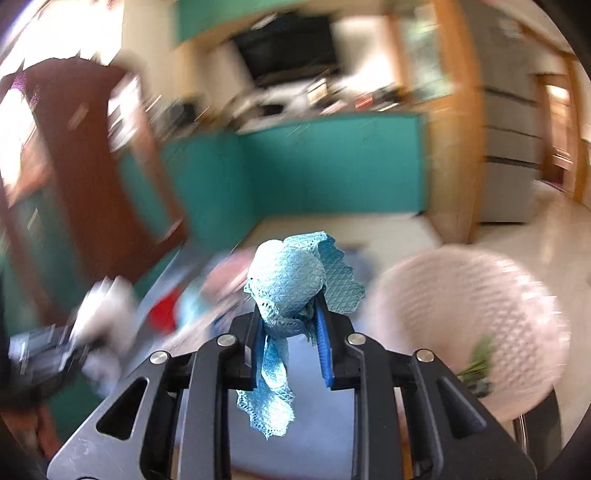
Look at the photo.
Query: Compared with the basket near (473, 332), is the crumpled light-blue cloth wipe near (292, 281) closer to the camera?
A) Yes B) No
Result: A
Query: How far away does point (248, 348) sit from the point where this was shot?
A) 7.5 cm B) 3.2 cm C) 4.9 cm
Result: A
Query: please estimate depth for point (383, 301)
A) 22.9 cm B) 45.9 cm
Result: A
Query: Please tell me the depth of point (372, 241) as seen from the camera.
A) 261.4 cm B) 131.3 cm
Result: B
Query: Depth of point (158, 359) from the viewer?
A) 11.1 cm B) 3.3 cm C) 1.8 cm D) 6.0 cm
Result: D
